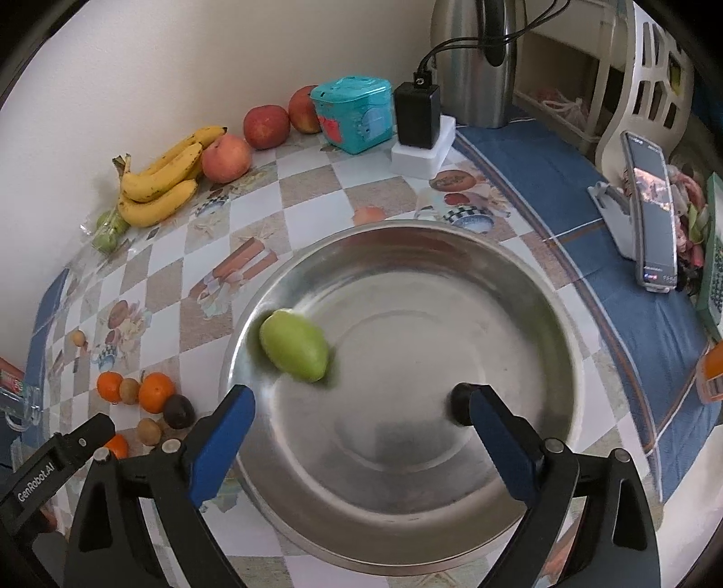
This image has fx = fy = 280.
Prompt: For this photo, is the point at 186,138 or the point at 460,458 closer to the camera?
Response: point at 460,458

Prompt: the depth at the point at 192,129 (m)? Number only.
Response: 0.331

Prompt: Work out whether the point at 149,346 or the point at 311,142 is the more distant one.
Response: point at 311,142

Prompt: Looking at this photo, what's the depth of the point at 435,392 (m)? Number only.
Response: 0.170

